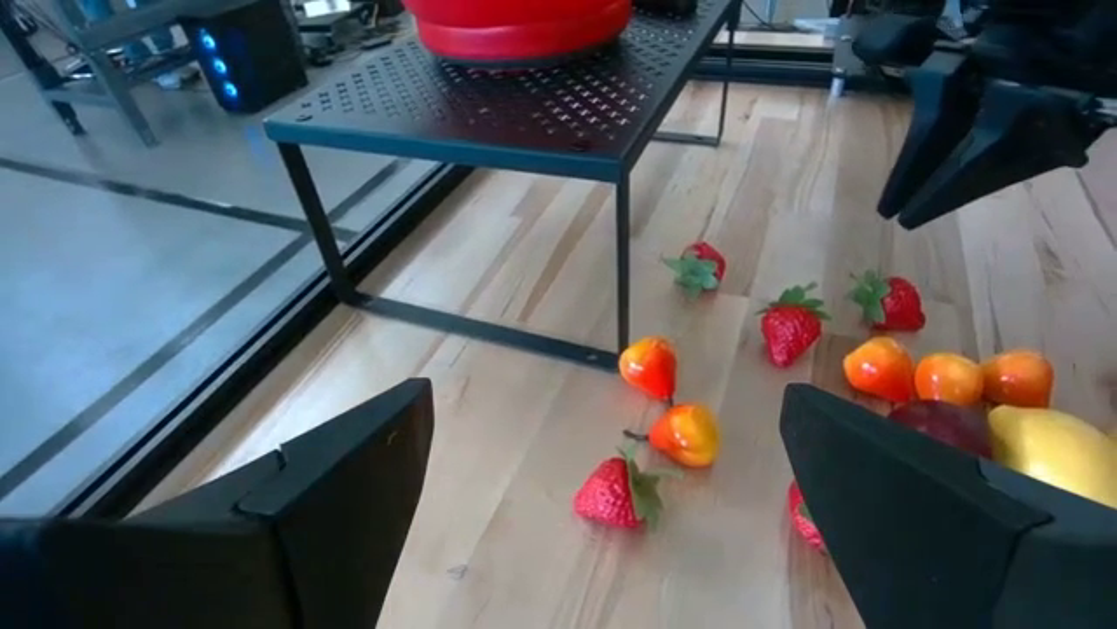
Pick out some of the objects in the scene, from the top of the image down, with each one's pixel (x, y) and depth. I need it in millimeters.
black metal rack: [590, 117], 288 mm
red strawberry: [700, 266], 370 mm
red strawberry: [894, 303], 335 mm
red strawberry: [791, 324], 324 mm
yellow fruit: [1049, 446], 241 mm
red strawberry: [618, 495], 253 mm

